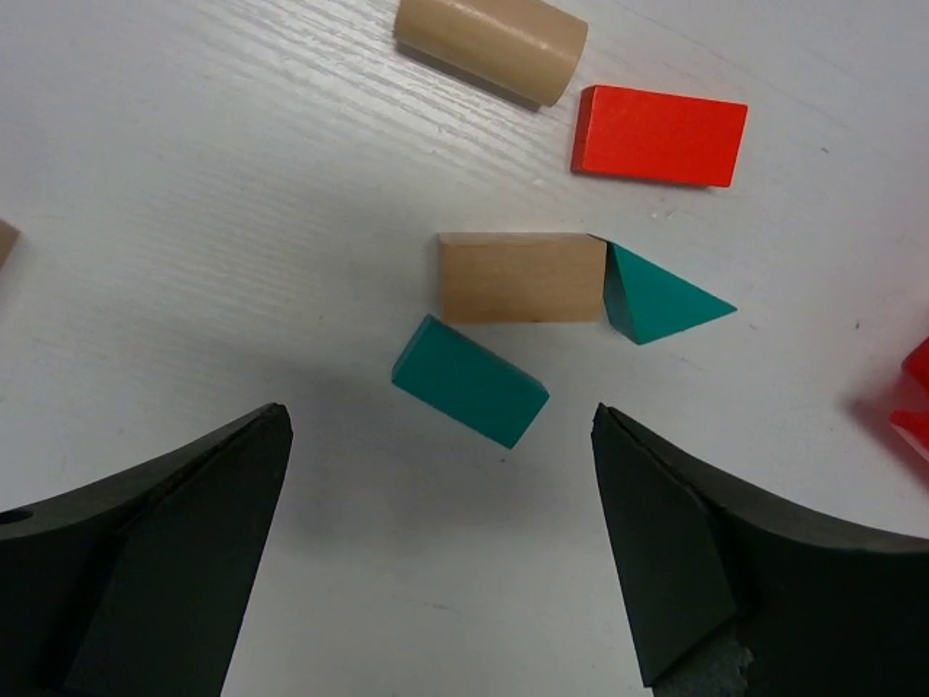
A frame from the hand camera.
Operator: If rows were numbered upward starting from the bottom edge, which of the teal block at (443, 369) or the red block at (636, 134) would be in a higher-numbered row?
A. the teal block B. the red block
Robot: B. the red block
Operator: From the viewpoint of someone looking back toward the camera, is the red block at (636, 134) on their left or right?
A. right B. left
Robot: B. left
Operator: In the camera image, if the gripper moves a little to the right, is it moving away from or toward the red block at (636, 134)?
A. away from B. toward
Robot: B. toward
